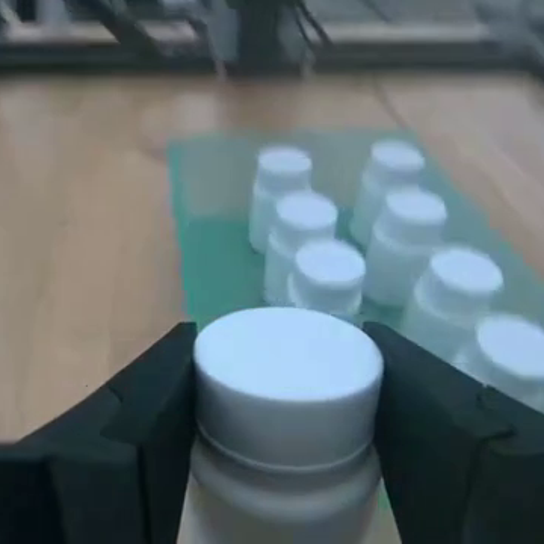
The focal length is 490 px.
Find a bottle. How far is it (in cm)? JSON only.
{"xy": [304, 221], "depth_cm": 27.6}
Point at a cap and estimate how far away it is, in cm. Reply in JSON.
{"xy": [287, 361], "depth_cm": 8.4}
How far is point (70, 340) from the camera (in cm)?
29.7
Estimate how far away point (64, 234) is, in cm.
37.0
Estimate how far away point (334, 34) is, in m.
0.685
